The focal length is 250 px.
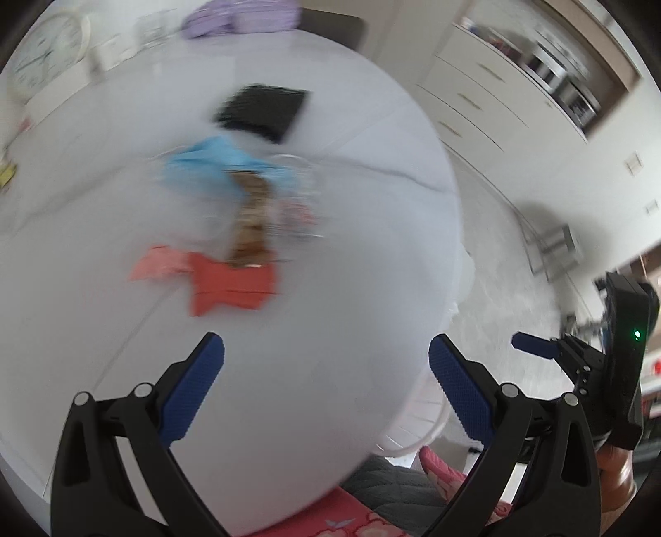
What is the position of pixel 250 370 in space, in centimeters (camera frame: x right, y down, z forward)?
(-6.4, 8.7, 19.8)

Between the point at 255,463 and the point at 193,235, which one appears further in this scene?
the point at 193,235

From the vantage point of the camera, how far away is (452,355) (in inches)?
3.49

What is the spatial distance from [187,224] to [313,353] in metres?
0.18

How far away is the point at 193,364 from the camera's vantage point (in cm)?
8.2

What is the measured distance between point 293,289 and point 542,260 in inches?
90.18

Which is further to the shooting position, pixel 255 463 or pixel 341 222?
pixel 341 222

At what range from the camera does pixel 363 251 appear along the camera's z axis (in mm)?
267

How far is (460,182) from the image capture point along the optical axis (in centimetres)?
158.4

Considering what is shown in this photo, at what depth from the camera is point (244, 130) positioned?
11.53 inches

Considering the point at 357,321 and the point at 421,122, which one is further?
the point at 421,122

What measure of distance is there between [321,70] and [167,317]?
526 mm

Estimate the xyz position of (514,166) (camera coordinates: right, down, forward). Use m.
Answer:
(1.429, -0.771, 1.413)

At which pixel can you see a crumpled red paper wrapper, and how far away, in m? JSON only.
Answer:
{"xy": [231, 285], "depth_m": 0.196}

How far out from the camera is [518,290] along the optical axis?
1.35 metres

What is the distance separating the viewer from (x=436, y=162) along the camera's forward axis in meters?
0.37

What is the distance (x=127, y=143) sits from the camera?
24.8 cm

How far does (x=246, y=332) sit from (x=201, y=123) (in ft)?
0.97
